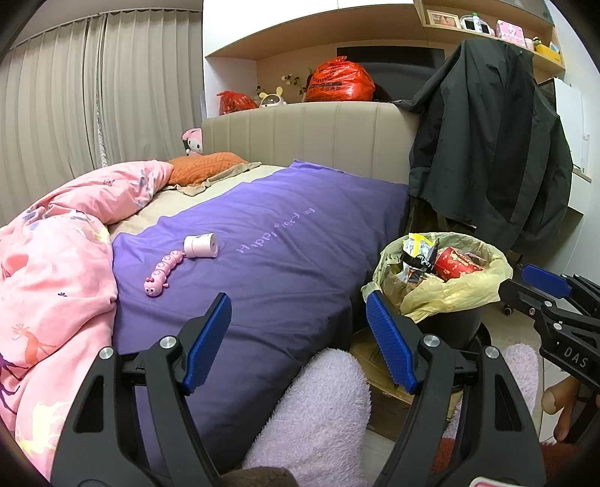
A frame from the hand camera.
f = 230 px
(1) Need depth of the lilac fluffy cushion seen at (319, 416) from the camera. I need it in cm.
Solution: 23.4 centimeters
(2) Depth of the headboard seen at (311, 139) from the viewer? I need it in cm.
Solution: 103.0 centimeters
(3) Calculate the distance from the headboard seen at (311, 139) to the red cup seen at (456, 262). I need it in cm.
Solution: 90.0 centimeters
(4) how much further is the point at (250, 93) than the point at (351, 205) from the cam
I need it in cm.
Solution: 106.0 centimeters
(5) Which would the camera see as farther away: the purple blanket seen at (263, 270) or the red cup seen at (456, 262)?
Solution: the purple blanket
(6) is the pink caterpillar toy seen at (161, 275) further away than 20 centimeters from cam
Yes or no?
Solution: yes
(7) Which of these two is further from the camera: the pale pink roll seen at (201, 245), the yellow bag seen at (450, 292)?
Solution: the pale pink roll
